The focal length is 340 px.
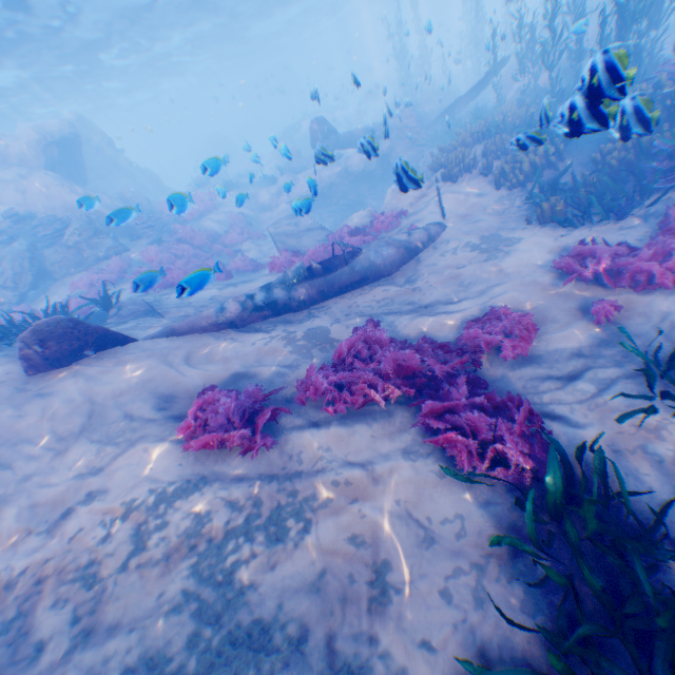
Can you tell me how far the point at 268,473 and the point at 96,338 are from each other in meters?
4.72

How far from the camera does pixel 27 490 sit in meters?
4.80

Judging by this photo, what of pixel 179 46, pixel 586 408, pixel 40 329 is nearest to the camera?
pixel 586 408

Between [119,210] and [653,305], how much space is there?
9964 mm

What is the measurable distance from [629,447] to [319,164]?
7469mm

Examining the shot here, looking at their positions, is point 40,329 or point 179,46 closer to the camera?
point 40,329

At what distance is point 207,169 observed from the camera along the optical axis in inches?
273

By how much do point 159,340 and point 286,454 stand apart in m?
4.28

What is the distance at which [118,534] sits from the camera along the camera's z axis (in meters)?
4.12

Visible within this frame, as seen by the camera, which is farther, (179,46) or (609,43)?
(179,46)

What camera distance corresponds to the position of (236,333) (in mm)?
7574

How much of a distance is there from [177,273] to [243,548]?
33.2ft

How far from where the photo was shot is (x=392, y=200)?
1273 cm

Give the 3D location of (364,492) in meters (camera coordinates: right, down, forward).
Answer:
(0.34, 1.94, 4.25)

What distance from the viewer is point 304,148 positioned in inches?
1323

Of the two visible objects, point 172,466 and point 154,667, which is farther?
point 172,466

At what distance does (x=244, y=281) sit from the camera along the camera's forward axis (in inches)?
452

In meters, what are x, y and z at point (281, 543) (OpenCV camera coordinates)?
(-0.65, 2.37, 3.88)

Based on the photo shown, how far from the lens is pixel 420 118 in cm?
2162

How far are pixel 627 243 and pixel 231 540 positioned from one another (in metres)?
8.07

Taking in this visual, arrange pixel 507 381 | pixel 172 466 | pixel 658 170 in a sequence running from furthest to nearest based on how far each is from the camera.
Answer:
pixel 658 170 → pixel 507 381 → pixel 172 466

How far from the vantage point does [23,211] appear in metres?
17.1

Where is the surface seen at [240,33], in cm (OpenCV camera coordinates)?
(-1037, -3271, 3628)
